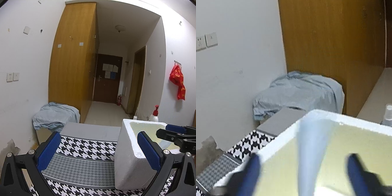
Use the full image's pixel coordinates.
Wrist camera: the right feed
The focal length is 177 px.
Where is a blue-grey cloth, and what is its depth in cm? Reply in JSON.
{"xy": [300, 90], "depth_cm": 132.7}
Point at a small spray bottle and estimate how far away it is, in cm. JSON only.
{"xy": [388, 113], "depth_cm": 30.4}
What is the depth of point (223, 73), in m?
1.084
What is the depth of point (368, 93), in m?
2.227
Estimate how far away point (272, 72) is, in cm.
148.6
